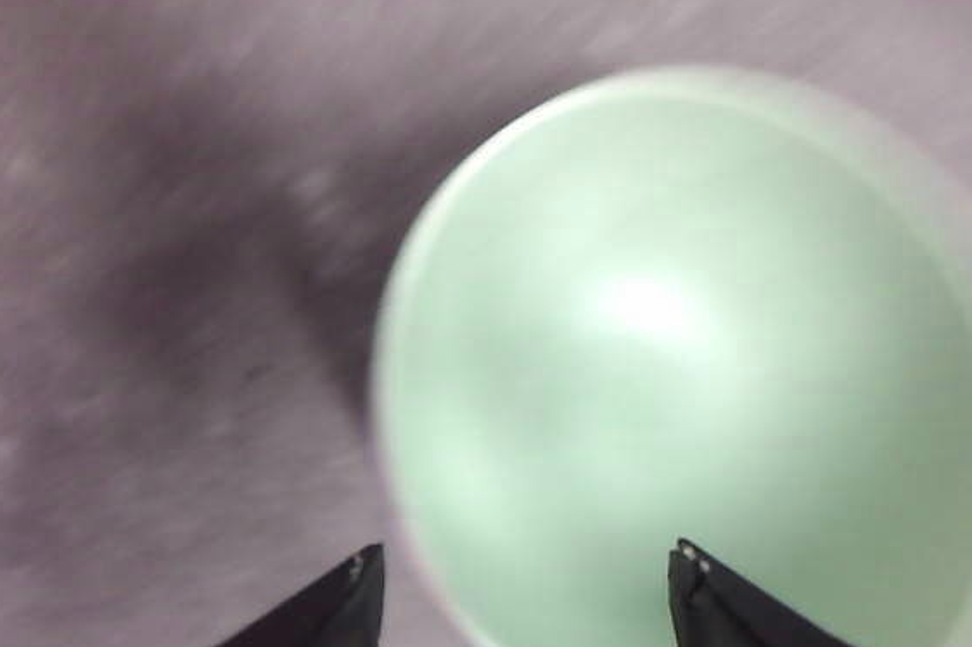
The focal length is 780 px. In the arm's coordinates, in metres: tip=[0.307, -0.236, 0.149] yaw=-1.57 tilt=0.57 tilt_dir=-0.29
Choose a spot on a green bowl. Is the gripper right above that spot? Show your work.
Green bowl: at (690, 308)
Where the gripper would land: (456, 563)
Gap right in the image ≈ 0.072 m
Gap up in the image ≈ 0.080 m
Image right, in the arm's axes = (cos(yaw), sin(yaw)) = (cos(-1.57), sin(-1.57)) = (0.001, -1.000)
Image up, in the arm's axes = (-sin(yaw), cos(yaw)) = (1.000, 0.001)
Move = gap right * image right + gap up * image up = 0.072 * (0.001, -1.000) + 0.080 * (1.000, 0.001) = (0.080, -0.072) m
New position = tip + move = (0.307, -0.236) + (0.080, -0.072) = (0.387, -0.308) m
Length of the move = sqrt(0.080^2 + (-0.072)^2) = 0.108 m
Lined up (within 0.02 m)? 0.108 >= 0.02, so no
